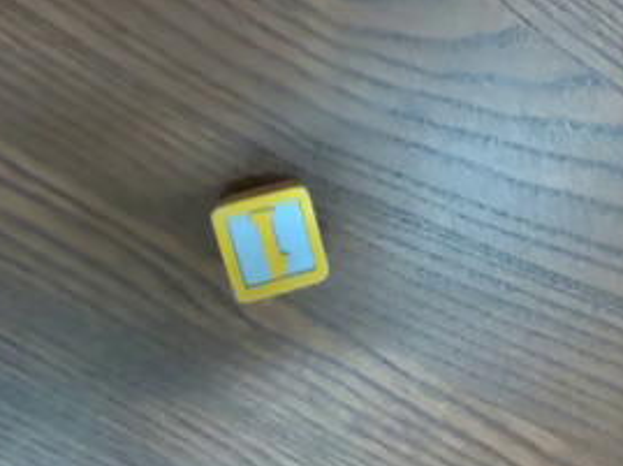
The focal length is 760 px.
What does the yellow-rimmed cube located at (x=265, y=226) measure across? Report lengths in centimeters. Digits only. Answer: 2.9
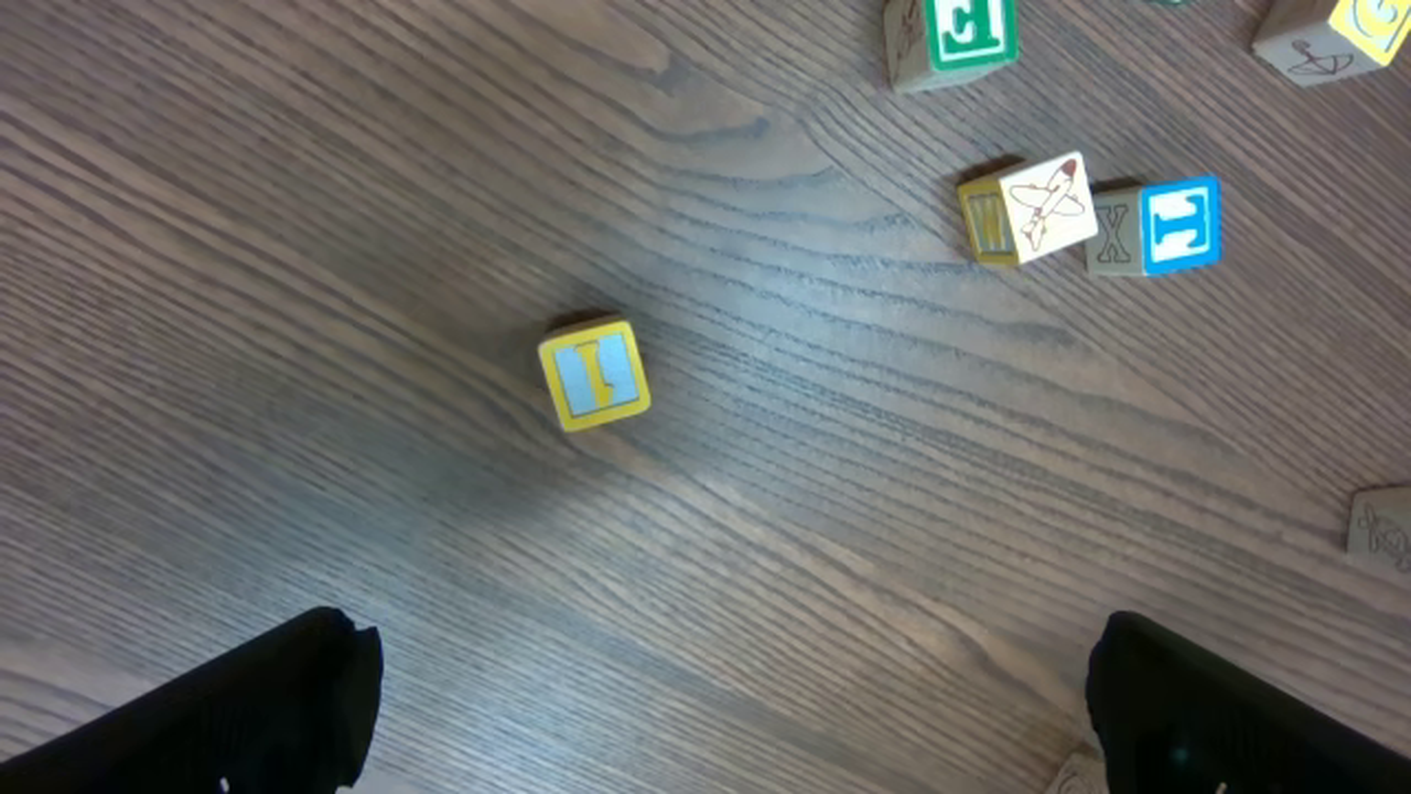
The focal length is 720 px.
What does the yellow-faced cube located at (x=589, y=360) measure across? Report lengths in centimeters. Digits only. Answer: 3.0
